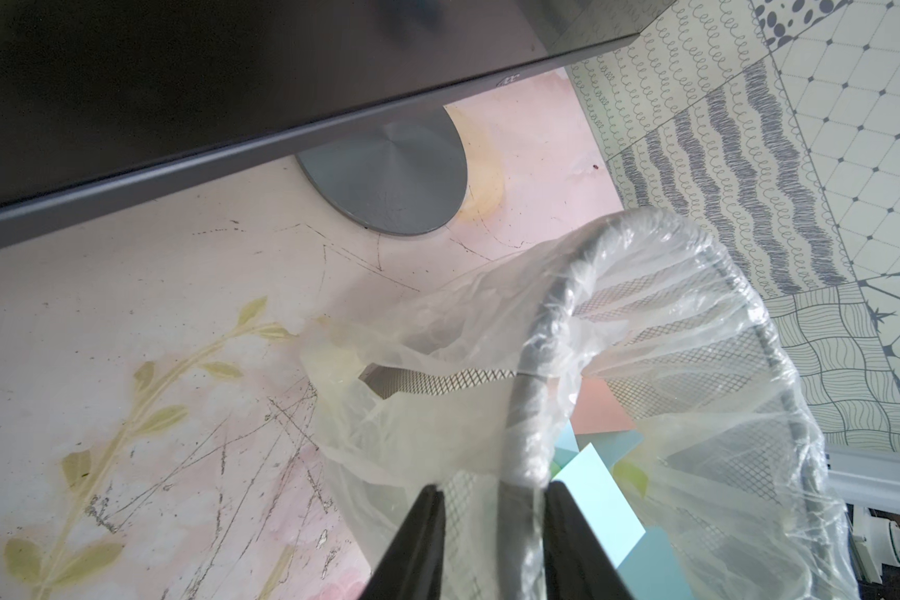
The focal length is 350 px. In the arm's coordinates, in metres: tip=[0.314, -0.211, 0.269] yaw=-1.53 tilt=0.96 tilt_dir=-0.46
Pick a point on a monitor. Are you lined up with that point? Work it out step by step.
Monitor: pixel (270, 80)
Where the gripper would land if lowered straight down: (494, 503)
Error right in the image ≈ -0.071 m
Error up in the image ≈ 0.119 m
Image right, in the arm's axes = (cos(yaw), sin(yaw)) = (cos(-1.53), sin(-1.53)) = (0.041, -0.999)
Image up, in the arm's axes = (-sin(yaw), cos(yaw)) = (0.999, 0.041)
Move = error right · image right + error up · image up = -0.071 · (0.041, -0.999) + 0.119 · (0.999, 0.041) = (0.116, 0.076) m
Target = tip + move = (0.314, -0.211) + (0.116, 0.076) = (0.430, -0.135) m
Length of the move = √(0.116² + 0.076²) = 0.139 m
Lined up (within 0.02 m)? 0.139 ≥ 0.02, so no
